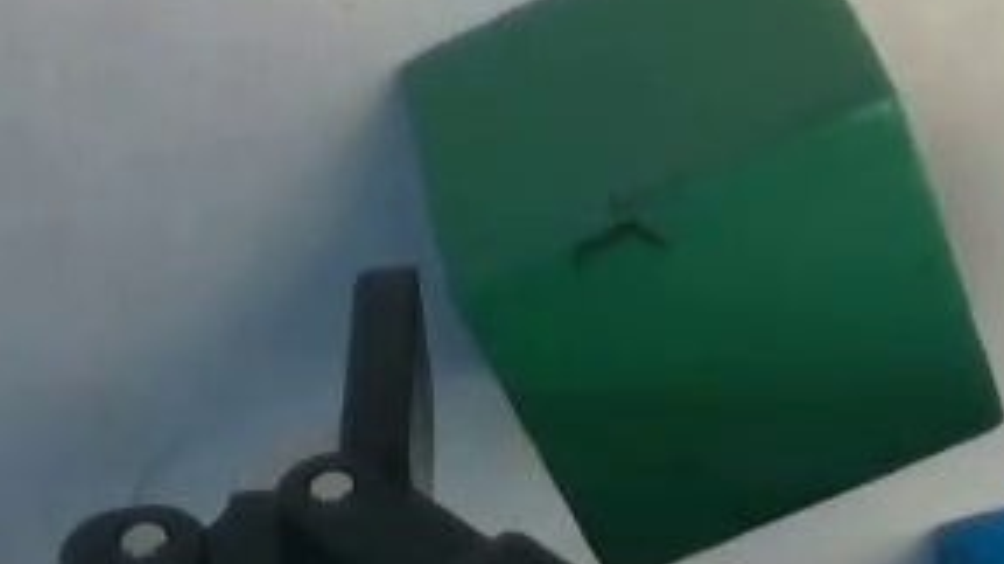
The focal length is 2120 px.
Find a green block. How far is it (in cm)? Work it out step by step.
Position in the image: (694, 222)
Edge pixels: (474, 340), (916, 144)
Span in pixels = sqrt((916 - 474)^2 + (340 - 144)^2) = 484 px
True span ≈ 5.0 cm
Distance = focal length * true span / span in pixels = 2120 * 5.0 / 484 = 21.9 cm
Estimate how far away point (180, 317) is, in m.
0.28
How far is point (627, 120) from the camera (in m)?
0.23
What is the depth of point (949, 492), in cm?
31.8
